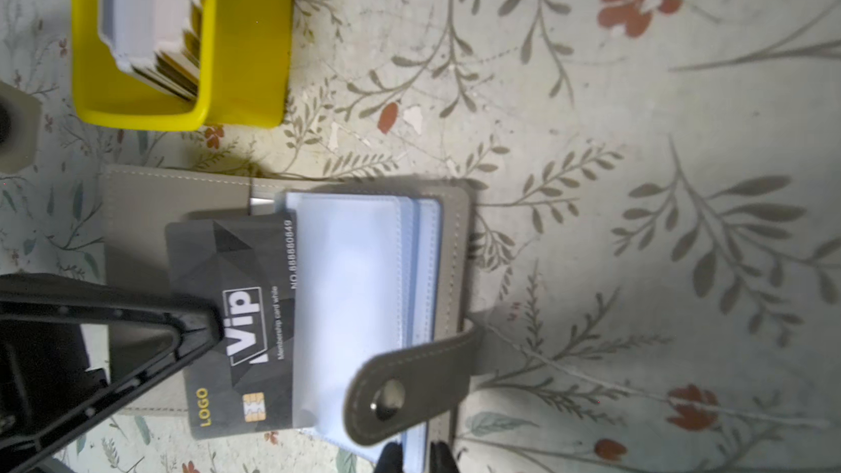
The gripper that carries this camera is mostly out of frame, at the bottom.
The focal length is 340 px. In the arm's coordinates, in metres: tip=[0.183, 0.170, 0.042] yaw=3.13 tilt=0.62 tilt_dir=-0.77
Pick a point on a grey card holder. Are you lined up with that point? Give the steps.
Grey card holder: at (151, 197)
Going straight down, the gripper lands at: (456, 408)
Error right in the image ≈ -0.121 m
Error up in the image ≈ 0.074 m
Image right, in the arm's axes = (cos(yaw), sin(yaw)) = (cos(3.13), sin(3.13)) = (-1.000, 0.012)
Image up, in the arm's axes = (-sin(yaw), cos(yaw)) = (-0.012, -1.000)
Move = error right × image right + error up × image up = -0.121 × (-1.000, 0.012) + 0.074 × (-0.012, -1.000) = (0.120, -0.075) m
Target = tip + move = (0.183, 0.170) + (0.120, -0.075) = (0.303, 0.095) m
Distance to move = √(0.120² + (-0.075)²) = 0.142 m
Lined up (within 0.02 m)? 0.142 ≥ 0.02, so no
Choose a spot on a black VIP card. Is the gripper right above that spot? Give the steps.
Black VIP card: at (232, 258)
Going straight down, the gripper lands at: (456, 408)
Error right in the image ≈ -0.090 m
Error up in the image ≈ 0.050 m
Image right, in the arm's axes = (cos(yaw), sin(yaw)) = (cos(3.13), sin(3.13)) = (-1.000, 0.012)
Image up, in the arm's axes = (-sin(yaw), cos(yaw)) = (-0.012, -1.000)
Move = error right × image right + error up × image up = -0.090 × (-1.000, 0.012) + 0.050 × (-0.012, -1.000) = (0.089, -0.051) m
Target = tip + move = (0.183, 0.170) + (0.089, -0.051) = (0.272, 0.119) m
Distance to move = √(0.089² + (-0.051)²) = 0.103 m
Lined up (within 0.02 m)? 0.103 ≥ 0.02, so no
